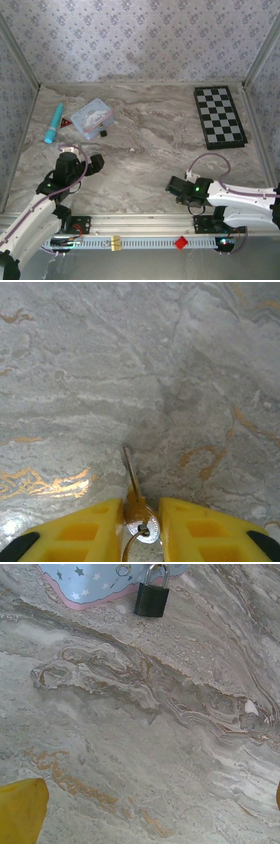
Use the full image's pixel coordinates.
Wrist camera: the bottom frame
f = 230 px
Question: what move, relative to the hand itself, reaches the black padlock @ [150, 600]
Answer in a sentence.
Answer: Travel 1.0 centimeters to the left, 6.7 centimeters up and 17.3 centimeters forward.

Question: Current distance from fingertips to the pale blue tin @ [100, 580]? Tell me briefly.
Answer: Approximately 16.7 centimeters.

